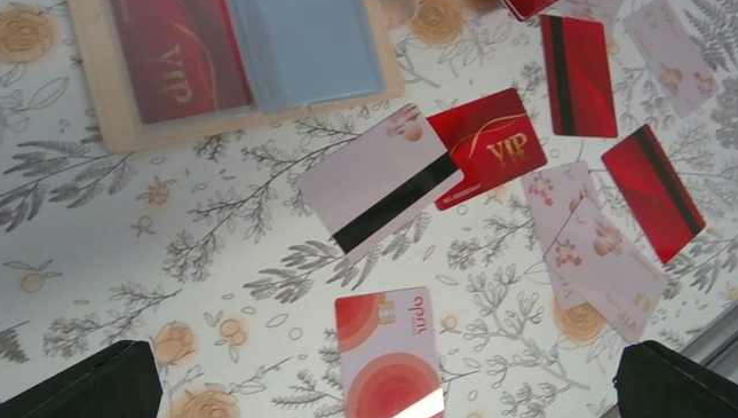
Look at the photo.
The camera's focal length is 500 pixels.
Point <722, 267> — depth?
0.346 meters.
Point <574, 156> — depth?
0.320 meters.
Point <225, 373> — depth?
0.240 meters.
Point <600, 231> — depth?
0.317 meters.
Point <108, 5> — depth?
0.239 meters.
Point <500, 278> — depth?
0.291 meters.
